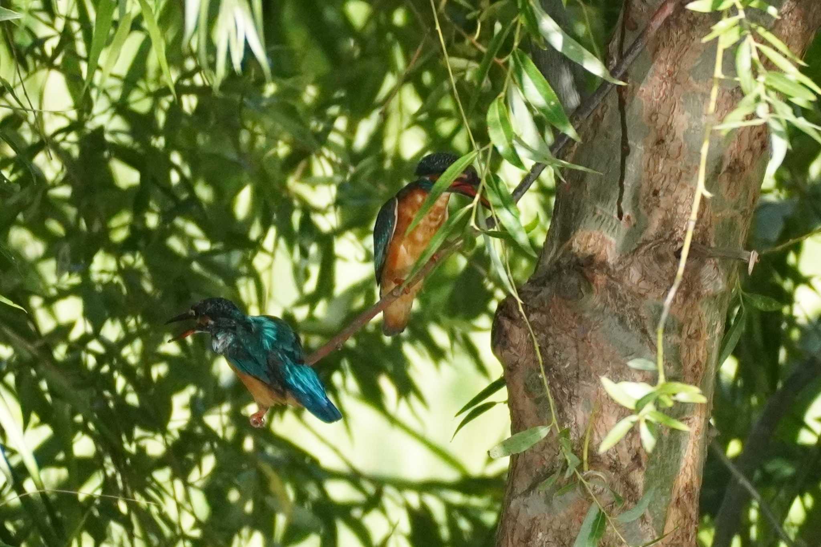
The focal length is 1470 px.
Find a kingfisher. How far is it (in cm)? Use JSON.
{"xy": [415, 242], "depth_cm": 106.9}
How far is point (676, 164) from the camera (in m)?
0.840
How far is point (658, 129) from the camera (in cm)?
84.2
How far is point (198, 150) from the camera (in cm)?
131.9
